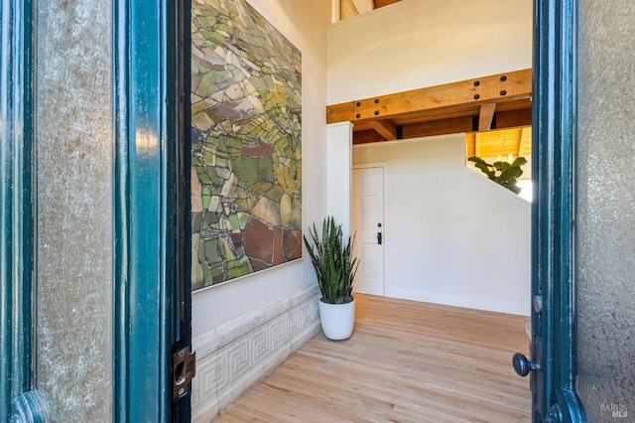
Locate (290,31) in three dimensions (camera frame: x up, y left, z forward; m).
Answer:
(1.70, 0.26, 2.77)

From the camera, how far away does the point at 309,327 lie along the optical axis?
9.82ft

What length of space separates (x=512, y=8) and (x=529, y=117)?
157cm

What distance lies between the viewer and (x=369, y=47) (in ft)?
10.4

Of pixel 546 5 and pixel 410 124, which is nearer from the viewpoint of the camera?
pixel 546 5

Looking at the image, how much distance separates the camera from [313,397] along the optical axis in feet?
6.78

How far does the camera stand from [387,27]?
3088mm

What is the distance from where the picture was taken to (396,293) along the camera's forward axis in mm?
4348

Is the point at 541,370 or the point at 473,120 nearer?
the point at 541,370

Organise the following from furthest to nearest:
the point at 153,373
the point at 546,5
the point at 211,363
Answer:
the point at 211,363 → the point at 546,5 → the point at 153,373

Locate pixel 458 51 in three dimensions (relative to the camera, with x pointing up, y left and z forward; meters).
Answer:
(1.52, -1.34, 2.77)

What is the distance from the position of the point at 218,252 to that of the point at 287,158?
1097 millimetres

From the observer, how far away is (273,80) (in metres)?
2.48

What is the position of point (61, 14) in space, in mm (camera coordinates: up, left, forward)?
(402, 523, 598)

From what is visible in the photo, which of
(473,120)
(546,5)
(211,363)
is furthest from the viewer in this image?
(473,120)

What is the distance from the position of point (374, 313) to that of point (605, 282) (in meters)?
3.53

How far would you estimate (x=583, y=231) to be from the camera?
466 millimetres

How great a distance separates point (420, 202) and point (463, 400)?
106 inches

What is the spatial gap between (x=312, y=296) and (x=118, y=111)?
2.78 m

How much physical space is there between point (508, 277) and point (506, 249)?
1.15ft

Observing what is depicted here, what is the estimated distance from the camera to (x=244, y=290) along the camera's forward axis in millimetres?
2188

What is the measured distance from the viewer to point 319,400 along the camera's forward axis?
6.68ft
